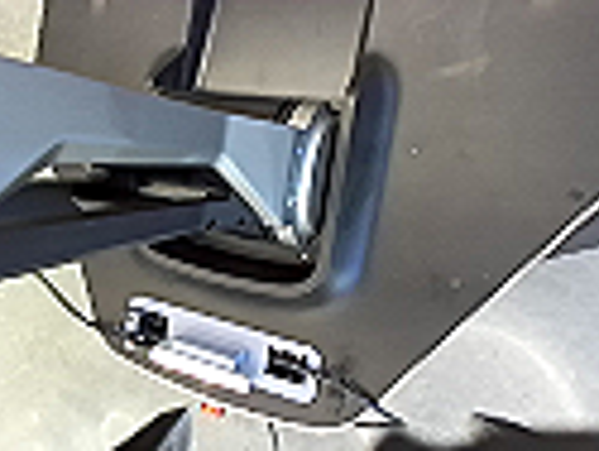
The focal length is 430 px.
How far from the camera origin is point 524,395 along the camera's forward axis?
0.634 m

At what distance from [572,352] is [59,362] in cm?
99.4

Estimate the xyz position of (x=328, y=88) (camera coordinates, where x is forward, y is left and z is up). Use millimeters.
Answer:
(434, -28, 137)

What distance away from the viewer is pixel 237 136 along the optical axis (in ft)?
0.836

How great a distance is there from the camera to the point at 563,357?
24.38 inches

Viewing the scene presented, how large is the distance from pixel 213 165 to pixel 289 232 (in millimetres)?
105

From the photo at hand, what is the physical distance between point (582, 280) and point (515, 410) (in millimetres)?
202

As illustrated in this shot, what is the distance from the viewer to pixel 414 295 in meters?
0.368

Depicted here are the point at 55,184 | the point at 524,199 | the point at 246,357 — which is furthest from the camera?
the point at 246,357

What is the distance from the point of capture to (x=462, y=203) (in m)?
0.360

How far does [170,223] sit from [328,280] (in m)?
0.173

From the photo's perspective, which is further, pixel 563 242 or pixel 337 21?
pixel 337 21

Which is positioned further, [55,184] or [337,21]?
[337,21]

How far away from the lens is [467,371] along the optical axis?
0.655 meters

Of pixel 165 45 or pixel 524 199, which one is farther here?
pixel 165 45

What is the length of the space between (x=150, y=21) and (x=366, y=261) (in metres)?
0.354

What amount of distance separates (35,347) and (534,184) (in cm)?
107.4

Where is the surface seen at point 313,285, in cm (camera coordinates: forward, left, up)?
(36.5, -1.2, -5.0)

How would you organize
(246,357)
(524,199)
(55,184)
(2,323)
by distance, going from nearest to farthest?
(55,184), (524,199), (246,357), (2,323)

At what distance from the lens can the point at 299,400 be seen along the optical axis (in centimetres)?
39.8

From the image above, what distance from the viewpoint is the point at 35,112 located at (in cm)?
13.7

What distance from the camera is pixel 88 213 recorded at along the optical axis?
0.202m

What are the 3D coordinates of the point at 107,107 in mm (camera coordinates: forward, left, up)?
(166, 76, 46)
